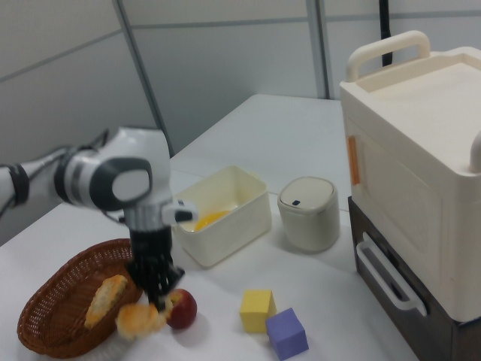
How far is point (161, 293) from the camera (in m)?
0.84
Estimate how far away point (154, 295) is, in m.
0.85
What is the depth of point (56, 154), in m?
0.74
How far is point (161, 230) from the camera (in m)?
0.82
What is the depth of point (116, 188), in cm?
68.9
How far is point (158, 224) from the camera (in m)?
0.79
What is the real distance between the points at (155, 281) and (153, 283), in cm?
0.6
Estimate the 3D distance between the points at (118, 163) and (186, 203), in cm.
17.8
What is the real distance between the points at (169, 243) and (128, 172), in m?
0.18
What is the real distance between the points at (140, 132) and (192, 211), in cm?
16.8
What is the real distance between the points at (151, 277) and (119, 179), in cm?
23.5
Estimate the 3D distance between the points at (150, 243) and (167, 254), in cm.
4.3
